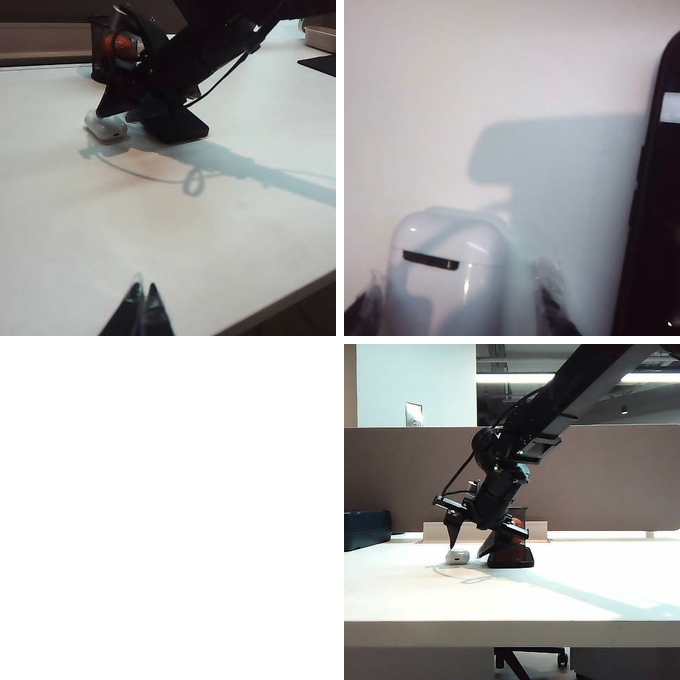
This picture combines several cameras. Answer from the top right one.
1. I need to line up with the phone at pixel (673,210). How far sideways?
Just about 6.1 cm right.
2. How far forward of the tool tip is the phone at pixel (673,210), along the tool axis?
It's 1.0 cm.
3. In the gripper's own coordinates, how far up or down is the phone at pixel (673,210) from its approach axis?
Around 2.3 cm up, I think.
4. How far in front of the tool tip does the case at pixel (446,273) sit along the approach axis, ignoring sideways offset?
Around 0.7 cm forward.
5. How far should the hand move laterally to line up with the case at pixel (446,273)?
It's 0.5 cm left.
